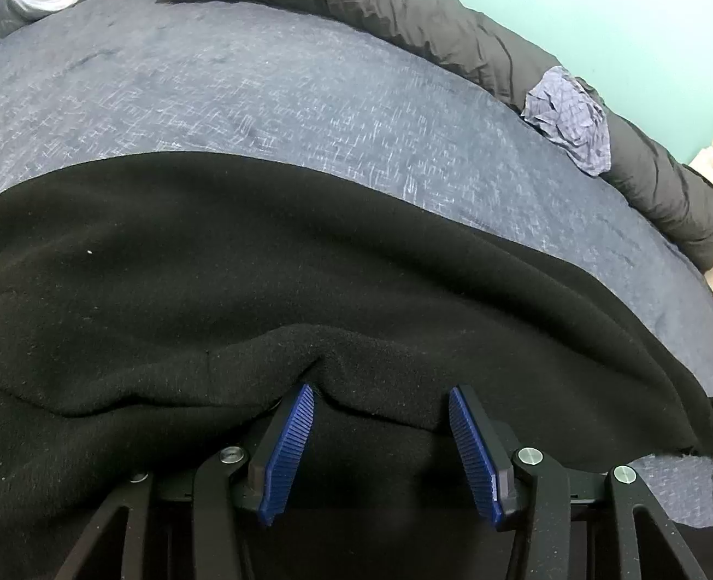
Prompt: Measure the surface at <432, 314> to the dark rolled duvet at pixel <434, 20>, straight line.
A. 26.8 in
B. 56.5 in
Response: A

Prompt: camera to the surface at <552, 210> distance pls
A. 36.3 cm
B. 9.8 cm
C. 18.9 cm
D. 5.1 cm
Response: A

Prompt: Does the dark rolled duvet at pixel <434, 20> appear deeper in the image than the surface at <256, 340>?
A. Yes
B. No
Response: A

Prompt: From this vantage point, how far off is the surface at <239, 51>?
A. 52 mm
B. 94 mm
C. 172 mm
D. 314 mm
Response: D

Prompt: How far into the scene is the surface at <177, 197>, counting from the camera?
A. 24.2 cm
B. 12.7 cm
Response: B

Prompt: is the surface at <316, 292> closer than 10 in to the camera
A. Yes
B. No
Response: A

